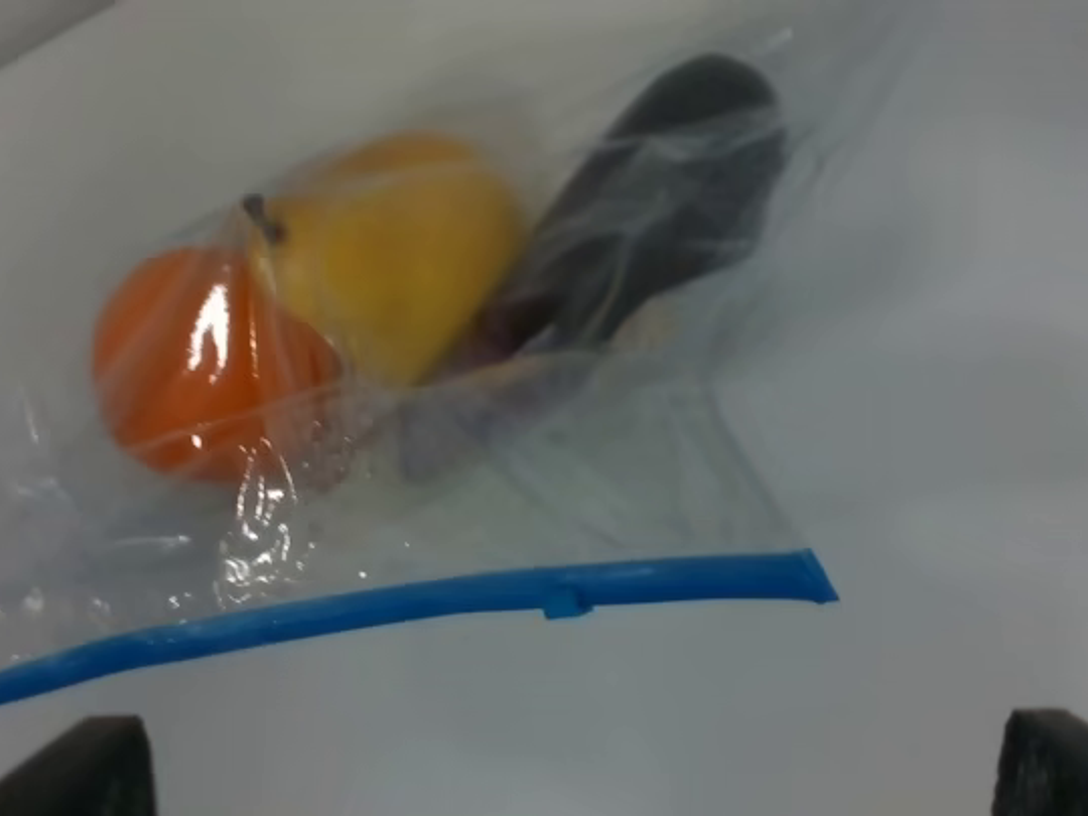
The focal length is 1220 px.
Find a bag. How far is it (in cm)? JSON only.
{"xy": [405, 391], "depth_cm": 32.5}
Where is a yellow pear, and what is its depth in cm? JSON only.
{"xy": [387, 250], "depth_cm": 30.8}
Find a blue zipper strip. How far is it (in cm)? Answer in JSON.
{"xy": [563, 593], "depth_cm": 30.6}
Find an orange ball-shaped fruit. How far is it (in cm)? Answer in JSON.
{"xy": [204, 373], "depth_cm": 34.3}
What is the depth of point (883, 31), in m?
0.287
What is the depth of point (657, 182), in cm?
29.6
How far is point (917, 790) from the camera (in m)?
0.249
